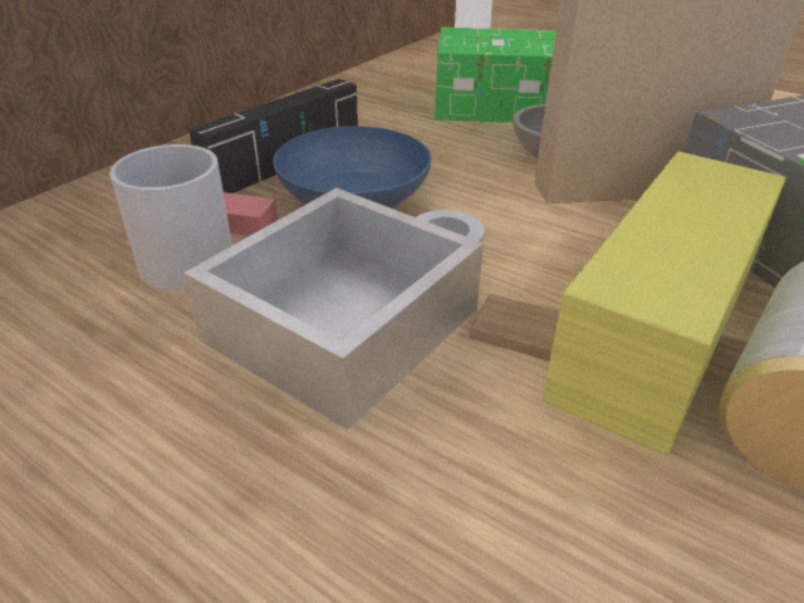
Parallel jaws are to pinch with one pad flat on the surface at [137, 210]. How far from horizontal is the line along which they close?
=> 0°
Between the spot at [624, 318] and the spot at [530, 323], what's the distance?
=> 0.096 m
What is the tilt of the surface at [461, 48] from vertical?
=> 89°
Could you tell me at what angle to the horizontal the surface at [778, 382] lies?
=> 90°
